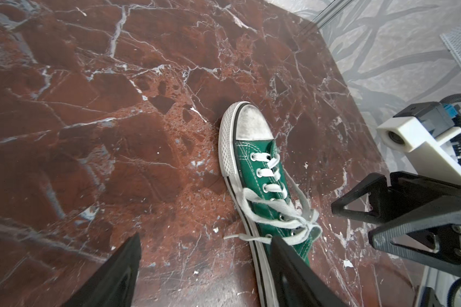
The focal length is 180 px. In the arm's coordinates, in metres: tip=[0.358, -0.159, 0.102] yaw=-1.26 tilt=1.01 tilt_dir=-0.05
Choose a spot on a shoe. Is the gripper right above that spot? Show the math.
Shoe: at (252, 169)
Spot straight below the gripper: (151, 244)
Offset right in the image ≈ 0.094 m
Offset up in the image ≈ 0.068 m
Image right, in the arm's axes = (cos(yaw), sin(yaw)) = (cos(-1.26), sin(-1.26)) = (0.306, -0.952)
Image up, in the arm's axes = (-sin(yaw), cos(yaw)) = (0.952, 0.306)
Move = offset right * image right + offset up * image up = 0.094 * (0.306, -0.952) + 0.068 * (0.952, 0.306) = (0.093, -0.069) m
Goal = tip + move = (0.358, -0.159) + (0.093, -0.069) = (0.451, -0.228) m
Distance to move = sqrt(0.093^2 + (-0.069)^2) = 0.116 m
Lined up (within 0.02 m)? 0.116 >= 0.02, so no
